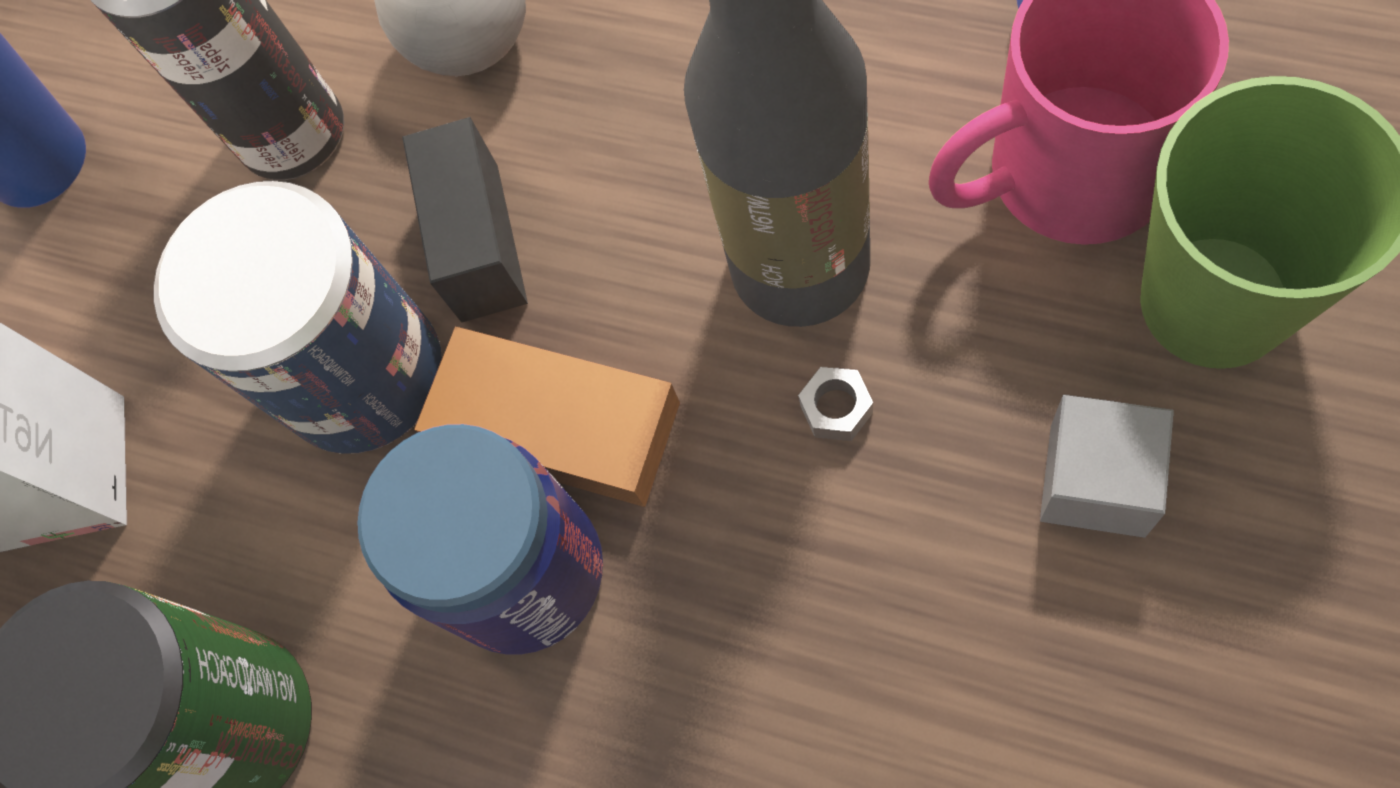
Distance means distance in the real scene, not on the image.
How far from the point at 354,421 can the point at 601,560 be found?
0.11 m

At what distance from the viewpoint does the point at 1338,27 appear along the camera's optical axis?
558 mm

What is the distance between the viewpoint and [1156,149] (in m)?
0.47

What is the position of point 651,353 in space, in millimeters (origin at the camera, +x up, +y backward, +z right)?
(17, -550, -20)

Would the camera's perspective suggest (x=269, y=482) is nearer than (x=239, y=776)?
No

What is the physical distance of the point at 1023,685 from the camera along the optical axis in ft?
1.59

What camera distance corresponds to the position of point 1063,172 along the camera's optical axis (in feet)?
1.61

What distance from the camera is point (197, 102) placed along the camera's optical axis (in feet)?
1.76

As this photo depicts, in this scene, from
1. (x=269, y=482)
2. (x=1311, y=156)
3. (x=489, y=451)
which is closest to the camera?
(x=489, y=451)

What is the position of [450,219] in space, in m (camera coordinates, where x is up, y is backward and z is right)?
(0.072, -0.534, -0.102)

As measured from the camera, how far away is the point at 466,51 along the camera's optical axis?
0.57 metres

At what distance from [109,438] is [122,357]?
0.148 ft

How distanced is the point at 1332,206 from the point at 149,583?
1.605ft

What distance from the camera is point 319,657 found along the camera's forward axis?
1.724ft

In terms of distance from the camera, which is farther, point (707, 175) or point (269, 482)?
point (269, 482)

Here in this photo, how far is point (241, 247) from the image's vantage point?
46.5 centimetres
